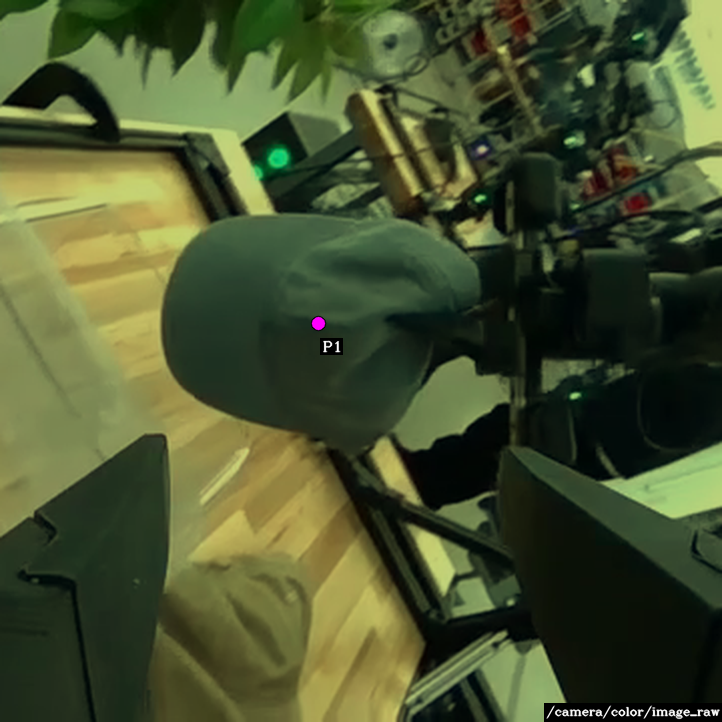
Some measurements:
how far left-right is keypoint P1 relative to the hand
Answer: 0.007 m left
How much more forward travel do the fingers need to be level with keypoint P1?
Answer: about 0.273 m
